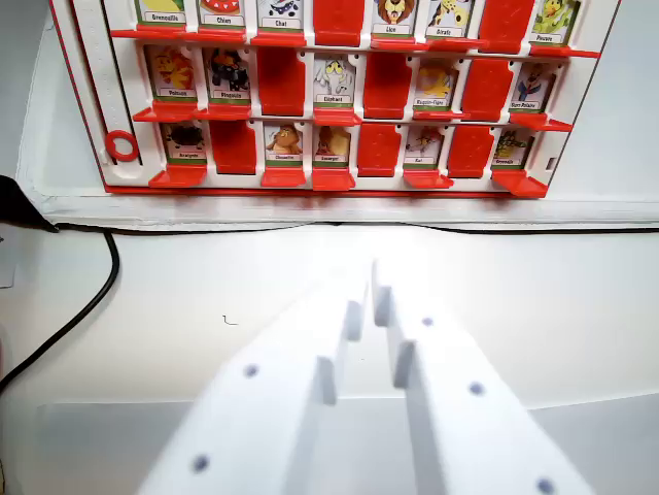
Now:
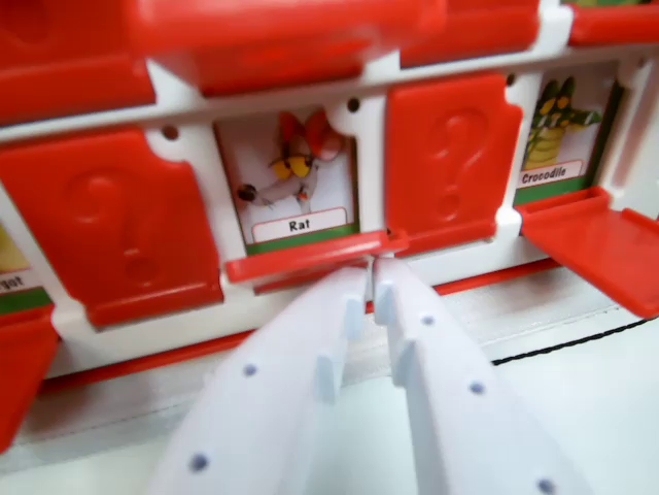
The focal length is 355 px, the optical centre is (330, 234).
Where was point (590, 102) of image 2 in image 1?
[522, 139]
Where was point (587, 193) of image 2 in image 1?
[519, 170]
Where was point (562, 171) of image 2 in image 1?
[511, 161]
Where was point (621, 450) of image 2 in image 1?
[519, 276]
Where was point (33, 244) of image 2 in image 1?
[357, 147]
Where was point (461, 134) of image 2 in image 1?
[475, 140]
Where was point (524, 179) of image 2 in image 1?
[497, 161]
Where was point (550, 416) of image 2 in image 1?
[492, 257]
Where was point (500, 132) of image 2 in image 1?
[487, 142]
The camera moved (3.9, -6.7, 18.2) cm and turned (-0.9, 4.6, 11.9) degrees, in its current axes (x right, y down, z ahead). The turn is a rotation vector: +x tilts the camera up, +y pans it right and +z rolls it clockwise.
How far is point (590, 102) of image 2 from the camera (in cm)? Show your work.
In image 1: (522, 139)
Lens distortion: small
With the camera's turn undone = (522, 139) rotated by (0.9, -4.6, -11.9) degrees = (465, 103)
Disparity in x = 465 - 590 = -125 px
Pixels from centre = 465 - 330 = 135 px
Depth = (focal length * move right - pixels from centre * move ahead) / disparity = (355 * 3.9 - 135 * 18.2) / (-125) = (1384.5 - 2457) / (-125) = -1072.5 / (-125) = 8.6 cm
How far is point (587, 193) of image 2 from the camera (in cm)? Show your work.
In image 1: (519, 170)
Lens distortion: small
With the camera's turn undone = (519, 170) rotated by (0.9, -4.6, -11.9) degrees = (468, 133)
Disparity in x = 468 - 587 = -119 px
Pixels from centre = 468 - 330 = 138 px
Depth = (focal length * move right - pixels from centre * move ahead) / disparity = (355 * 3.9 - 138 * 18.2) / (-119) = (1384.5 - 2511.6) / (-119) = -1127.1 / (-119) = 9.5 cm
